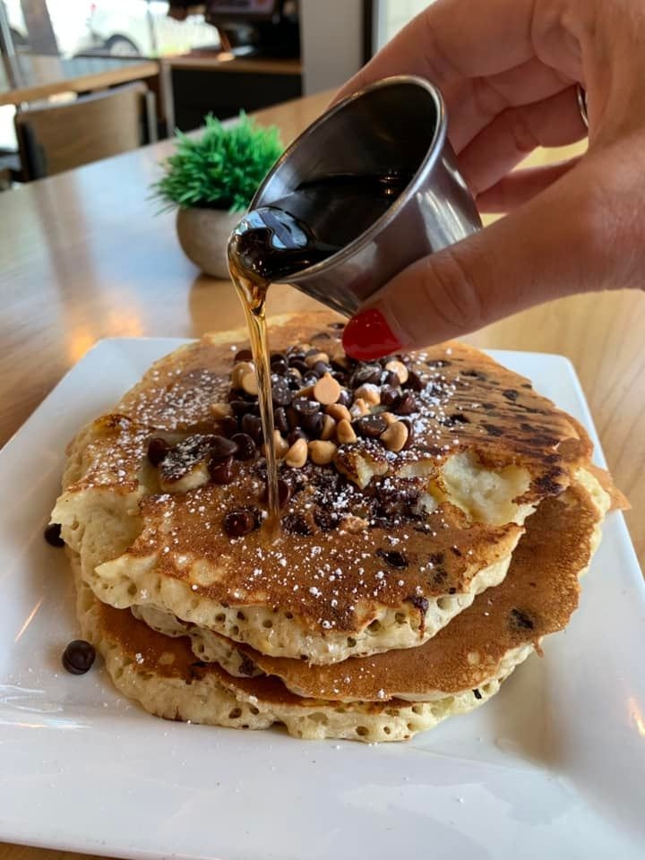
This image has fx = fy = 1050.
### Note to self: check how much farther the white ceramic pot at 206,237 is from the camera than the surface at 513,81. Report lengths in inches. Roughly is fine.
7

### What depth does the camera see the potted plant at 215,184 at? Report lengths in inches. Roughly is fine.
29

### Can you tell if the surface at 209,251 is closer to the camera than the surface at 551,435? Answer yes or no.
no

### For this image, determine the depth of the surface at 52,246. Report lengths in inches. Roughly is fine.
34

